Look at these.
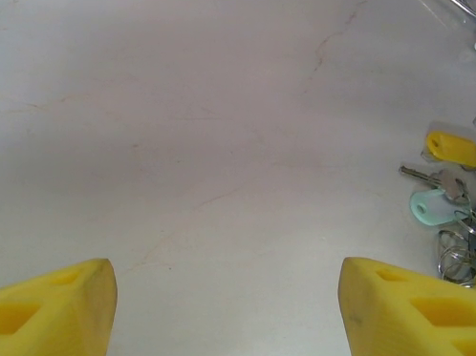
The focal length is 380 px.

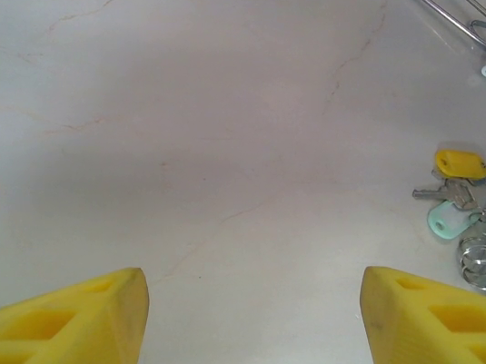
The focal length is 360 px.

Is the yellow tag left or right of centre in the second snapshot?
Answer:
Right.
